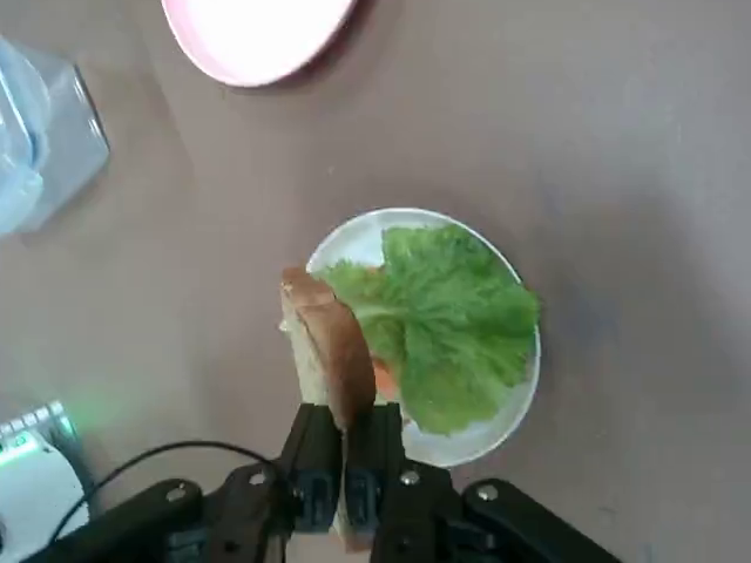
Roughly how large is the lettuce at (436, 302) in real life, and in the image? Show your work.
Physical size ≈ 13.0 cm
Endpoints: (388, 230), (502, 401)
Size in the image = √((502 − 388)² + (401 − 230)²) = 206 px
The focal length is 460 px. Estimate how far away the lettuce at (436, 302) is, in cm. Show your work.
Depth = focal length × physical size / size in the image = 460 × 13.0 / 206 = 29.0 cm
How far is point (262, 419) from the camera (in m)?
0.419
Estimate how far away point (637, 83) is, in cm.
24.9
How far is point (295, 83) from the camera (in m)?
0.350
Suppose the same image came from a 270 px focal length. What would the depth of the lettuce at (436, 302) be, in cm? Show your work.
Depth = focal length × physical size / size in the image = 270 × 13.0 / 206 = 17.0 cm
